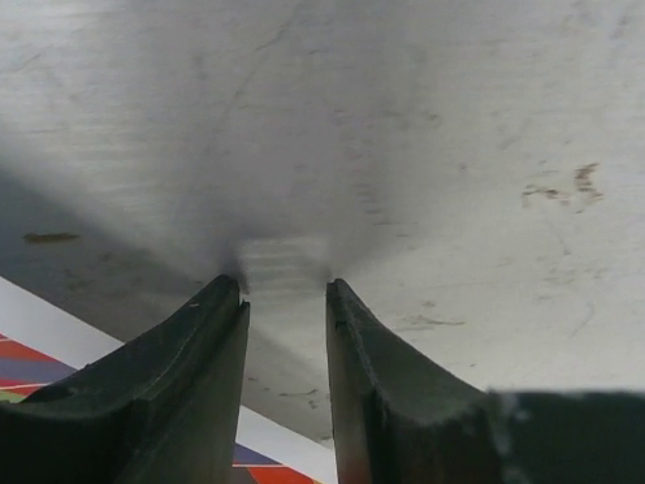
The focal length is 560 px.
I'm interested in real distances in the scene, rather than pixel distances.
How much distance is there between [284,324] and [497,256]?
0.063 metres

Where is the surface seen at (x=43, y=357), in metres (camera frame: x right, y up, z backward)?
(-0.069, -0.028, -0.136)

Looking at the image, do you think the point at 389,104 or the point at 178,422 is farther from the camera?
the point at 389,104

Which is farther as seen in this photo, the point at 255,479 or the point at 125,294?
the point at 255,479

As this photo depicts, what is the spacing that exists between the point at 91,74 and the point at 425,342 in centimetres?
12.7

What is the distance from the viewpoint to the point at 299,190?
12.7cm

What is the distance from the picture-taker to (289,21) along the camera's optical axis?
9.7 centimetres

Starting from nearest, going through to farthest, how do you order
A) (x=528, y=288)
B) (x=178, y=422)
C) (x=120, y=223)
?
(x=178, y=422) → (x=120, y=223) → (x=528, y=288)

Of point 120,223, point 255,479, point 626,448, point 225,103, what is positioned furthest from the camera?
point 255,479

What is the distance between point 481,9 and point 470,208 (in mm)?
51

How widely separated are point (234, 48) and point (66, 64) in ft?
0.100

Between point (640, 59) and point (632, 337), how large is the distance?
114mm

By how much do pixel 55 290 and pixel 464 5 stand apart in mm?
118

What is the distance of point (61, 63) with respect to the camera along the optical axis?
98 mm

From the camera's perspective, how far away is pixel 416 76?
10.8 centimetres

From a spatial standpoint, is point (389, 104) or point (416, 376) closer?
point (416, 376)

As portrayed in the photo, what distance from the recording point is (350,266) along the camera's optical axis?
0.149m

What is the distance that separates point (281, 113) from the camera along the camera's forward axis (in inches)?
4.37

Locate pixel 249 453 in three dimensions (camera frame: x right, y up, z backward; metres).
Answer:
(-0.024, -0.068, -0.183)

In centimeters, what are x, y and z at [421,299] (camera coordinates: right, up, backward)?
(2.8, -1.6, -16.4)

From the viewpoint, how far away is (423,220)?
13.9cm

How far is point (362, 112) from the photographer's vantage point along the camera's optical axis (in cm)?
11.3

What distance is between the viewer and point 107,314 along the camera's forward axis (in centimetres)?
15.3
